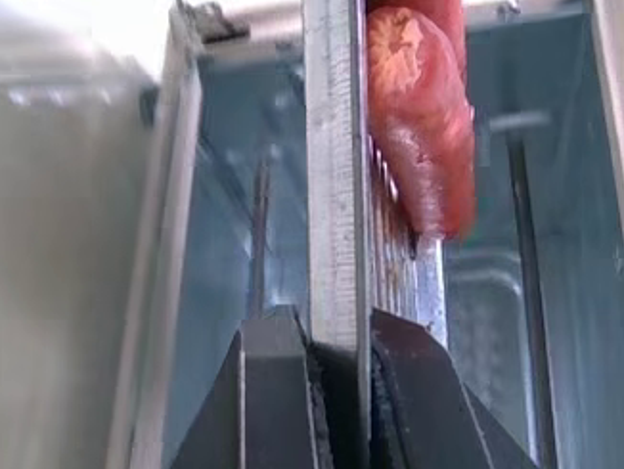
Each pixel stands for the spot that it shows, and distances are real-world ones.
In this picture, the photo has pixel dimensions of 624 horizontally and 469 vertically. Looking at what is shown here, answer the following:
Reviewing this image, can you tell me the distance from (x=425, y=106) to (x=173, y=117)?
0.18 m

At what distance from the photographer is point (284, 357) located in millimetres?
73

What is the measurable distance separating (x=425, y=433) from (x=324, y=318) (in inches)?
0.66

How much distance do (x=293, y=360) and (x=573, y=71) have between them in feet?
0.70

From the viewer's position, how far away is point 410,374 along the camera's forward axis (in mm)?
71

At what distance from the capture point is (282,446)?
2.47 inches

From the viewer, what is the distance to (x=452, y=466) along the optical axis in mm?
62

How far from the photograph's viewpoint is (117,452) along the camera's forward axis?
8.54 inches

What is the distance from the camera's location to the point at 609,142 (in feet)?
0.73

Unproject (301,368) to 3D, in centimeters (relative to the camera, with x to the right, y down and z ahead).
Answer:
(-0.1, 1.3, 7.1)

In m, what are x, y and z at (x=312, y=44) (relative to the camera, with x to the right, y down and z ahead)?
(0.000, -0.022, 0.089)

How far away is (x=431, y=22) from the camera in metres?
0.12

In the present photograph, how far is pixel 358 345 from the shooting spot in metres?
0.07

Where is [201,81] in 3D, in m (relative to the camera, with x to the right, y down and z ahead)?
(-0.043, -0.059, 0.294)

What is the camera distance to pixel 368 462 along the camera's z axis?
69mm
